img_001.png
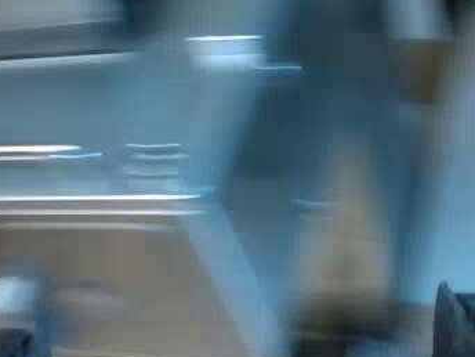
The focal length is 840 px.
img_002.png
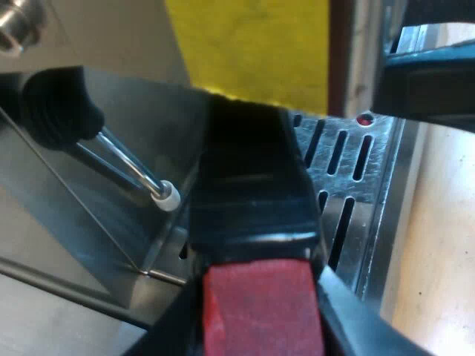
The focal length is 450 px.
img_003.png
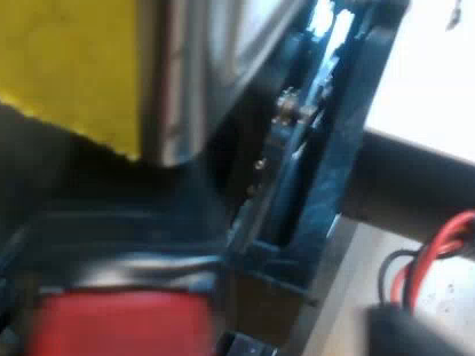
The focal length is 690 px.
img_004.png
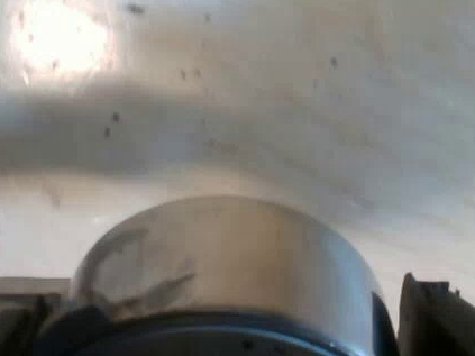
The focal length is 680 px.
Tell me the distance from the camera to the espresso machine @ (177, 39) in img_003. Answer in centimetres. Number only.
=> 8.1
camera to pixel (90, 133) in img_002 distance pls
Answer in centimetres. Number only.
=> 16.6
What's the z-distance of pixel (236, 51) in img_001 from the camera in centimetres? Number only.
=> 27.0
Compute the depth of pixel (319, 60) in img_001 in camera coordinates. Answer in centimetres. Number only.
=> 34.2
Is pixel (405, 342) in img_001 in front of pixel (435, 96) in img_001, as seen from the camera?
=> yes
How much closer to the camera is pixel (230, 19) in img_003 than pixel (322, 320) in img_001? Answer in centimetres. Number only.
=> 39.8
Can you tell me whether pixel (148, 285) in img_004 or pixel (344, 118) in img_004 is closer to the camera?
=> pixel (148, 285) in img_004
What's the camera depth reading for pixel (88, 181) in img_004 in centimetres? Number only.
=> 17.9
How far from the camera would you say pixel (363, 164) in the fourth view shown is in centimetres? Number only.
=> 17.2
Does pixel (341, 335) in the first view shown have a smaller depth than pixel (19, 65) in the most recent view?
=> no
